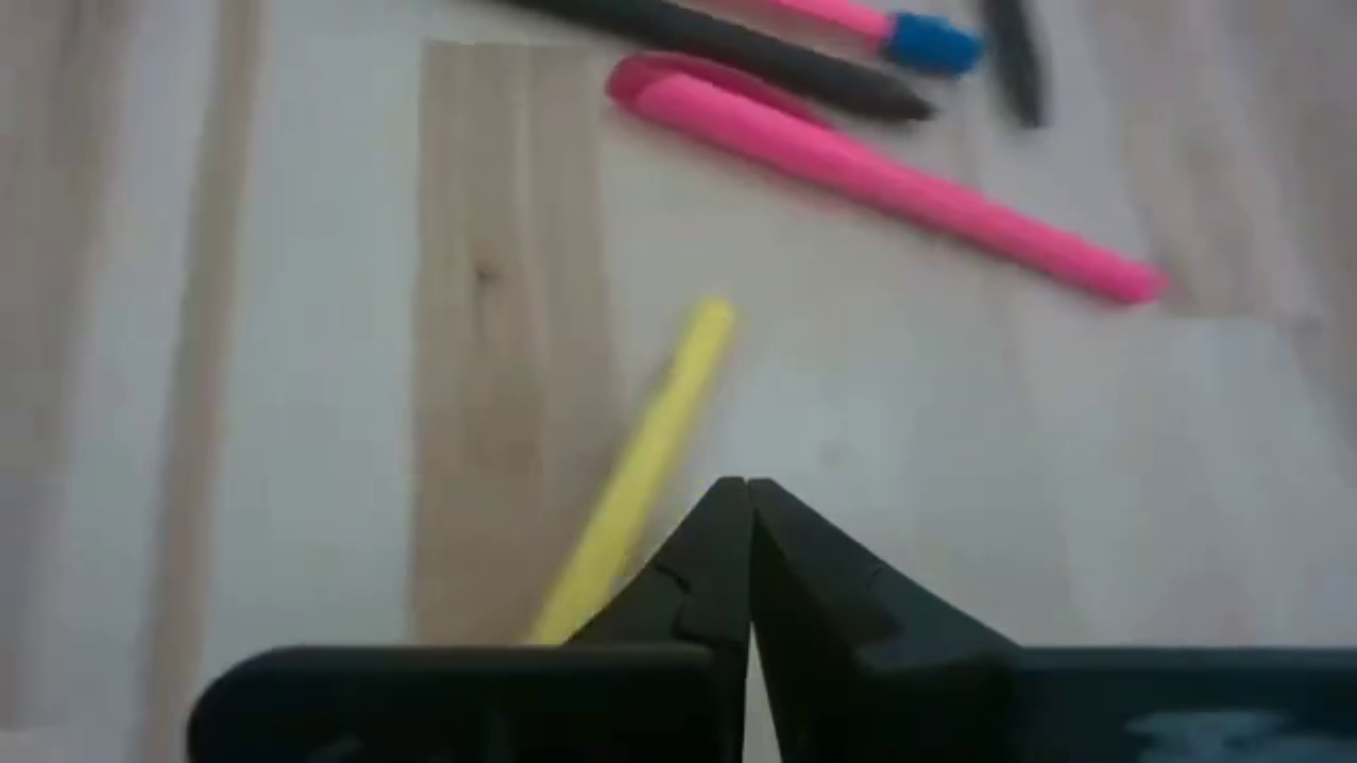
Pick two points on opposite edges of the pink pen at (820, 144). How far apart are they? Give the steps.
Actual size ≈ 14.6 cm
Opposite edges: (617, 66), (1164, 278)
Apparent size = √((1164 − 617)² + (278 − 66)²) = 587 px
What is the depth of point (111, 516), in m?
0.121
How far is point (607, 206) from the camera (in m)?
0.153
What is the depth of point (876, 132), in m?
0.170
